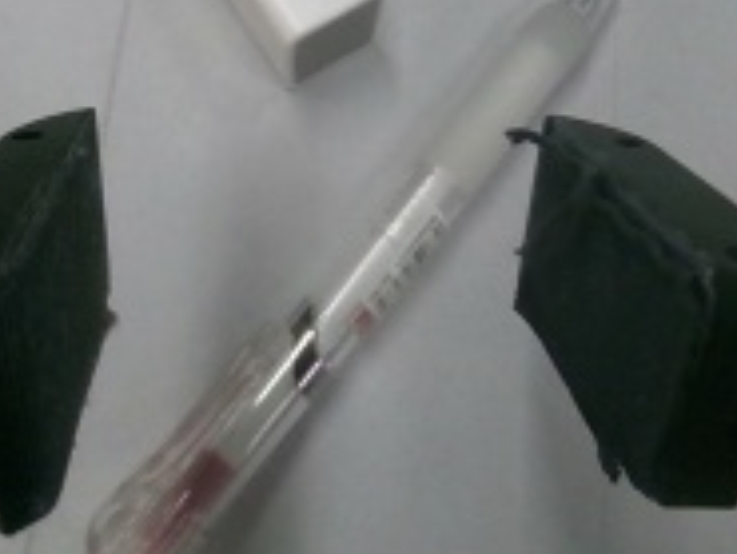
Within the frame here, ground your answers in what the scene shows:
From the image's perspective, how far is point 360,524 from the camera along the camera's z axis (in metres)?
0.140

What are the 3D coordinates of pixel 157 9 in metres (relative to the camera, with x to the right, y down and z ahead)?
(-0.040, -0.051, 0.160)

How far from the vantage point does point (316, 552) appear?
138 millimetres

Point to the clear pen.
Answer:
[352,304]

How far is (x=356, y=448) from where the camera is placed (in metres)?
0.143

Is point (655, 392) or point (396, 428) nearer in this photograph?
point (655, 392)

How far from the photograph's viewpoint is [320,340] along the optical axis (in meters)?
0.146

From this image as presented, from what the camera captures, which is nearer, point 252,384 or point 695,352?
point 695,352

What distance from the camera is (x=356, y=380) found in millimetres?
145

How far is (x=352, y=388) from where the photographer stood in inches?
5.71

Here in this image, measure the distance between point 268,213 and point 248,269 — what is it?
11 millimetres

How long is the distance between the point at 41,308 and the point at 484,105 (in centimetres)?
9.9

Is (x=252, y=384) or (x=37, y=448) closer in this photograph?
(x=37, y=448)

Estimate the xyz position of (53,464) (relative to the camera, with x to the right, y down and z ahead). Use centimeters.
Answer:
(-3.3, 2.0, 8.8)

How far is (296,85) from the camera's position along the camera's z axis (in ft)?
0.519

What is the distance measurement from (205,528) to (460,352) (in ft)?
0.167

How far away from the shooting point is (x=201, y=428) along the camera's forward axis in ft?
0.464
